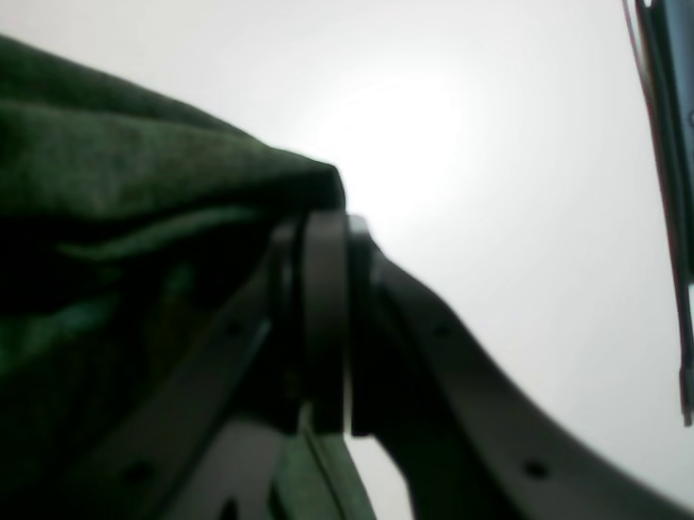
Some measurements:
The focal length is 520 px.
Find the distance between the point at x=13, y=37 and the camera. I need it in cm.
11.5
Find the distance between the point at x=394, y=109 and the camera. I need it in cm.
18.6
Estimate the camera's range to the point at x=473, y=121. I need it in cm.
21.0
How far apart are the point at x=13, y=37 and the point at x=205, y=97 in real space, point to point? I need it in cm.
4.5
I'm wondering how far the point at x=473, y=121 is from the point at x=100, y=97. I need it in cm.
14.2
